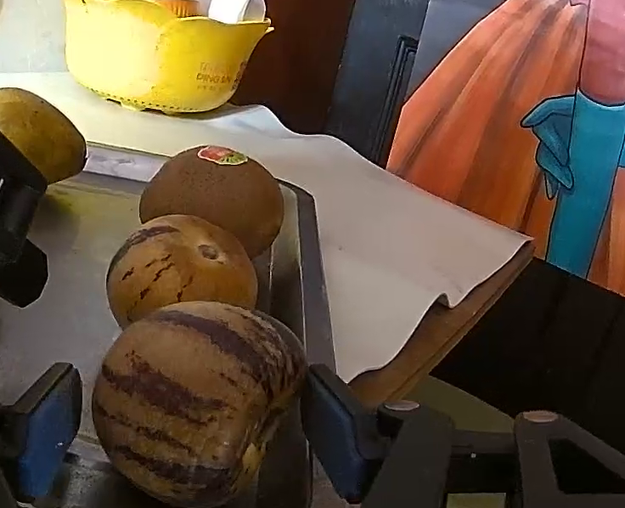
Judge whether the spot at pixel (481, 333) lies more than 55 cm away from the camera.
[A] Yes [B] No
[A] Yes
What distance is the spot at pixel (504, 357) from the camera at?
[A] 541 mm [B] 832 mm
[B] 832 mm
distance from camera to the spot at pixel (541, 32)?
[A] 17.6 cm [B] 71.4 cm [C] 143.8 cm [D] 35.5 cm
[B] 71.4 cm
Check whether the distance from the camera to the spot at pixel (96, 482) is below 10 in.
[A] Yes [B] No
[A] Yes
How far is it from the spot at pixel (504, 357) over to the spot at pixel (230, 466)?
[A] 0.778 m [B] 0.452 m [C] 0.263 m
[A] 0.778 m
